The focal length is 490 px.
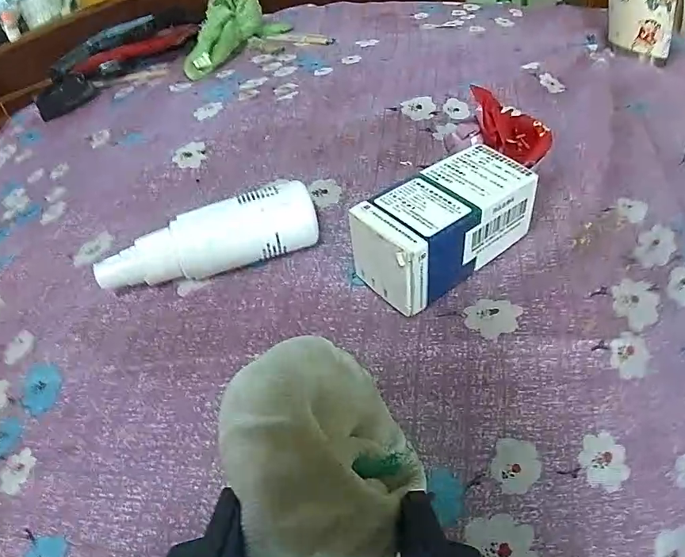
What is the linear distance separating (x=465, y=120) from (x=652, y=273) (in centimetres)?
15.8

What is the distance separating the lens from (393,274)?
0.584 feet

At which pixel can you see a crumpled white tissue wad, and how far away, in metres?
[309, 463], 0.091 metres

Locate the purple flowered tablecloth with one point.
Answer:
(91, 503)

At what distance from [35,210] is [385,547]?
32.9 centimetres

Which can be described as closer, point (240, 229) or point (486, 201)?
point (486, 201)

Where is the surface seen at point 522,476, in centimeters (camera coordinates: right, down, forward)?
(5.5, 5.7, 13.1)

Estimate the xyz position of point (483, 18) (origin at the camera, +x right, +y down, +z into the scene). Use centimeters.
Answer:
(16.3, -31.2, 49.8)

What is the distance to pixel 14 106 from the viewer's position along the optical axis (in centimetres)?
85.3

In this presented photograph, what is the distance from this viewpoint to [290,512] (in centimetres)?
8.9

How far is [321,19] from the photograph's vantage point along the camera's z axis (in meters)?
0.534

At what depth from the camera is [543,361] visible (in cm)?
16.0

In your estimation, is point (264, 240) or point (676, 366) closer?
point (676, 366)

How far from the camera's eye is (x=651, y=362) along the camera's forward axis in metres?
0.152

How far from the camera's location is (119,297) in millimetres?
213

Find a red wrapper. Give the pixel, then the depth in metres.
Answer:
(511, 130), 0.223 metres

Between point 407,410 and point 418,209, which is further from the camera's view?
point 418,209

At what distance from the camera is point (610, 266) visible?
7.48 inches

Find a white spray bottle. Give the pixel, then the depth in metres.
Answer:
[210, 241], 0.200 metres

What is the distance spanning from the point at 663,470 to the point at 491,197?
0.382 ft

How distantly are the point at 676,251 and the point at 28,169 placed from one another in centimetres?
47.7

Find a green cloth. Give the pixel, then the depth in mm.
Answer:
(226, 27), 457 mm
